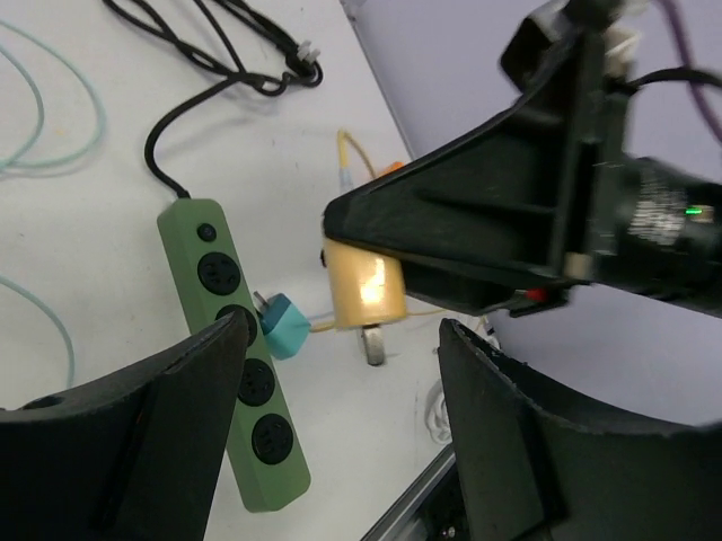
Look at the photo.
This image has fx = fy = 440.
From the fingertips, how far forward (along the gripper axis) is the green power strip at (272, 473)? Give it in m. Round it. 0.01 metres.
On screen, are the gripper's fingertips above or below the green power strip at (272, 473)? Above.
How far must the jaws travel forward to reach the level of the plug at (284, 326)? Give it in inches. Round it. 5 inches.
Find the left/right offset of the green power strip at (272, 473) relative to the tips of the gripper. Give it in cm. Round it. Left: 6 centimetres.
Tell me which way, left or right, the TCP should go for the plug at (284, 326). Left.
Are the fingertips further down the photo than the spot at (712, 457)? No.
